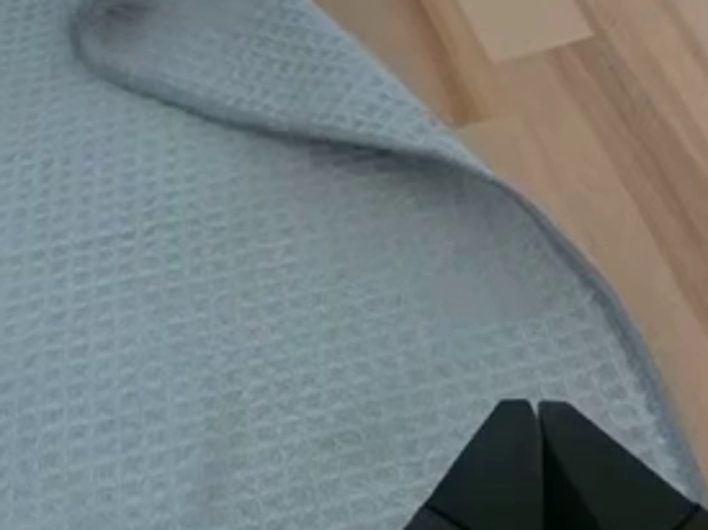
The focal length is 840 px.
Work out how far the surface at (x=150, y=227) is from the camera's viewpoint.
0.285 m
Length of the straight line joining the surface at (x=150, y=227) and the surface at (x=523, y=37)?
0.151 m
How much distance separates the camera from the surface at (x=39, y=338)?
0.267 m
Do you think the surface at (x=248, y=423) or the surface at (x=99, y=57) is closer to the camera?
The surface at (x=248, y=423)
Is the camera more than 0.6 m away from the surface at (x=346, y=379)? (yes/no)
No
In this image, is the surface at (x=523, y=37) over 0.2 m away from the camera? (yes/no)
Yes
